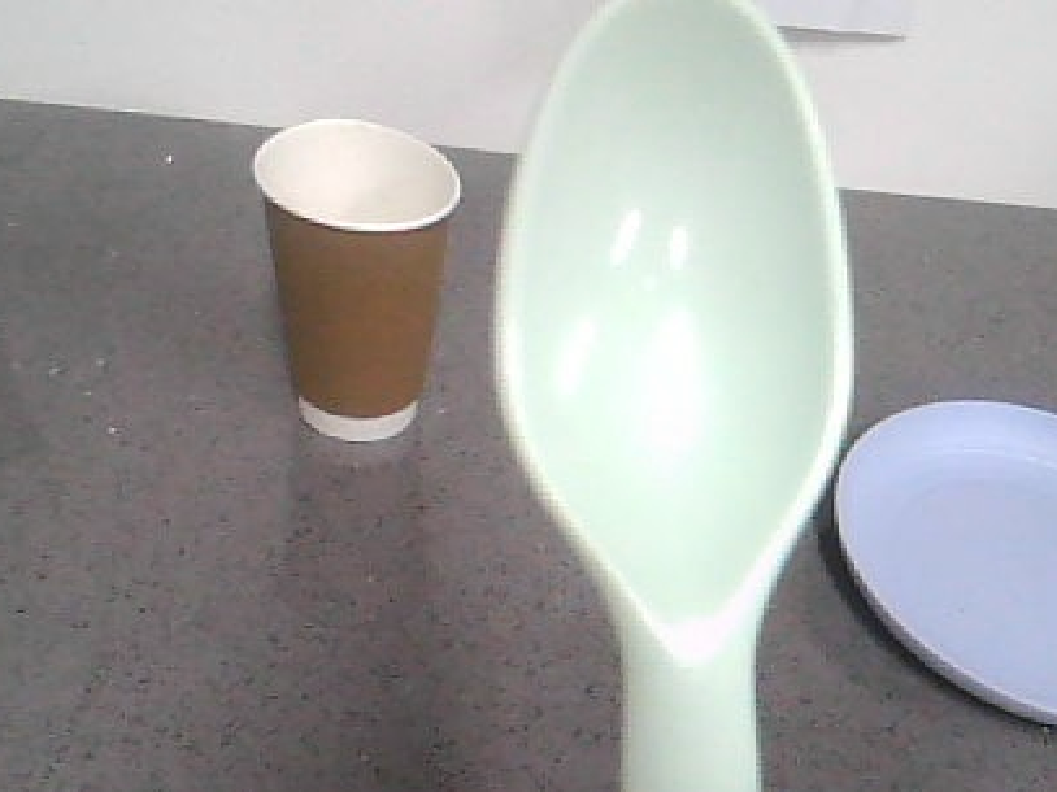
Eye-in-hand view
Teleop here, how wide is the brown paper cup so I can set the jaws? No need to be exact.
8 cm
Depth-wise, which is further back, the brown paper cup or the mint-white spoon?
the brown paper cup
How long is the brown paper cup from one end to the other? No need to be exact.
14 cm
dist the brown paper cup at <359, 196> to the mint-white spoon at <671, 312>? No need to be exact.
52 cm
